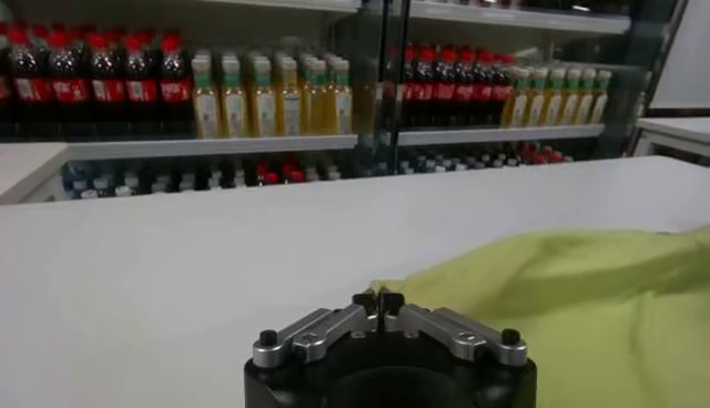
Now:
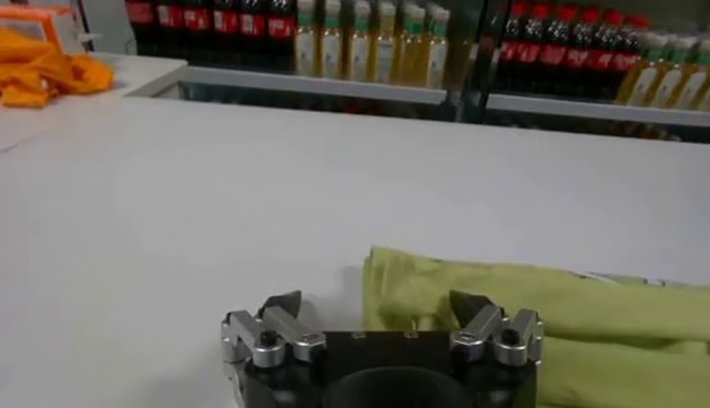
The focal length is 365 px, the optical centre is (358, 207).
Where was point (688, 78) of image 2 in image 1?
[549, 100]
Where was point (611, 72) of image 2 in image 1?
[494, 101]
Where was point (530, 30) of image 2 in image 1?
[423, 72]
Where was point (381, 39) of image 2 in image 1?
[286, 93]
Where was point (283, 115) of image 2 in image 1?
[208, 198]
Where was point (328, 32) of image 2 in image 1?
[230, 91]
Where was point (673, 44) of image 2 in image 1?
[534, 75]
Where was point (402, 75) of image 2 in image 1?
[312, 126]
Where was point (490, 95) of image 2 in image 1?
[400, 134]
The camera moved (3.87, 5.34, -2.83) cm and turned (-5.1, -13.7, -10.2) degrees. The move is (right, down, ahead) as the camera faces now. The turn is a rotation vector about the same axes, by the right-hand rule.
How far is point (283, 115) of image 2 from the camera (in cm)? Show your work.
Same point in image 1: (208, 198)
Lens distortion: small
Corrected for the turn = (208, 198) rotated by (5.1, 13.7, 10.2) degrees = (308, 149)
Shift in y = 149 − 115 = 34 px
Pixels from centre = 149 − 207 = -58 px
Depth = (focal length × move down − pixels from centre × move ahead) ÷ shift = (365 × 5.34 − (-58) × (-2.83)) ÷ 34 = (1949.1 − 164.14) ÷ 34 = 1784.96 ÷ 34 = 52.5 cm
